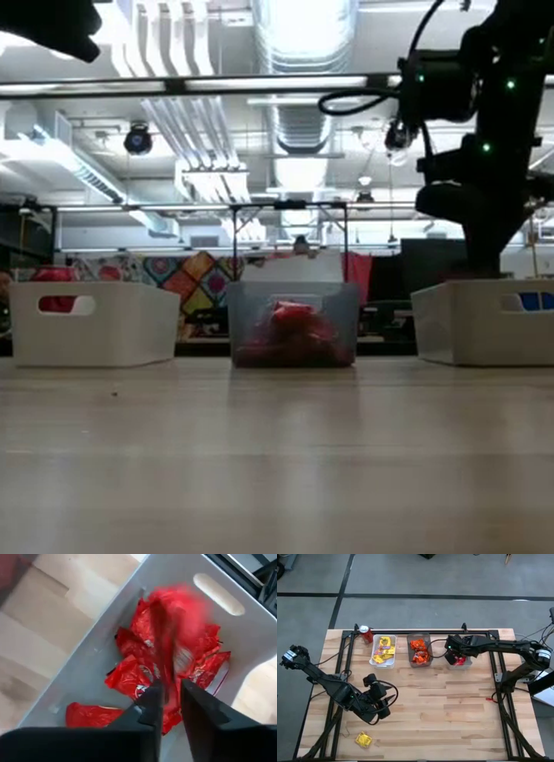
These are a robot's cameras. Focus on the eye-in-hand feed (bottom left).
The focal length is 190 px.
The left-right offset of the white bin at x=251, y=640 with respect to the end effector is 82 mm right.
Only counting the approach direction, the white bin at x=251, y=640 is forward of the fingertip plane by 85 mm.
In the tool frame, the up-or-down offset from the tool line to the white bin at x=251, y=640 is 5 mm up.
